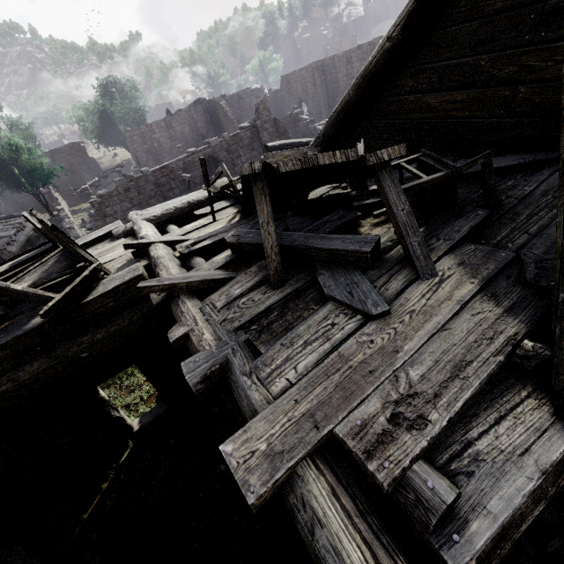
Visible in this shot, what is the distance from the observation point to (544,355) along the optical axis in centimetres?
160

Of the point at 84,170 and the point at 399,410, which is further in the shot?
the point at 84,170

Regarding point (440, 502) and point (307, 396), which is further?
point (307, 396)

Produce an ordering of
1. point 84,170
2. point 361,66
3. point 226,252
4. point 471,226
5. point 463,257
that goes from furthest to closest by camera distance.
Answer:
point 84,170
point 361,66
point 226,252
point 471,226
point 463,257

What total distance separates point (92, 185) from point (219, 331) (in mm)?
32989

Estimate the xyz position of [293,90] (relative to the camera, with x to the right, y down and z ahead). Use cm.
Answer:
(137, -2390, 3516)

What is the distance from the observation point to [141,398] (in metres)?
9.56

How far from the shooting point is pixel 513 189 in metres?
3.03

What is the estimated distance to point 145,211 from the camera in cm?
599

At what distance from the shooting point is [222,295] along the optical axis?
2.98 m

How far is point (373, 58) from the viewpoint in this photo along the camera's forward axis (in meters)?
4.46

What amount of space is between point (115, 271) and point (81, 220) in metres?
26.9

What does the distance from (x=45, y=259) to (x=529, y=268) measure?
19.1 ft

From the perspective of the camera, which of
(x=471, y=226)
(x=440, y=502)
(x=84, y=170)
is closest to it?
(x=440, y=502)

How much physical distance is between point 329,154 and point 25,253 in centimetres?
591

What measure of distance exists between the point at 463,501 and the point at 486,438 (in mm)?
349

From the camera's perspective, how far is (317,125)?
22.0 meters

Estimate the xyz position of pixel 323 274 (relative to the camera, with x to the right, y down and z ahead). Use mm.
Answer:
(390, -70, 2629)

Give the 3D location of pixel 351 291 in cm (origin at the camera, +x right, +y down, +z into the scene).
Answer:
(58, 8, 235)

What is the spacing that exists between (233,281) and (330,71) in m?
35.0

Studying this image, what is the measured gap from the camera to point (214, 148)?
1752 centimetres

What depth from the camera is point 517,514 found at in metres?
1.55

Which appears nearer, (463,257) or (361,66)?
(463,257)
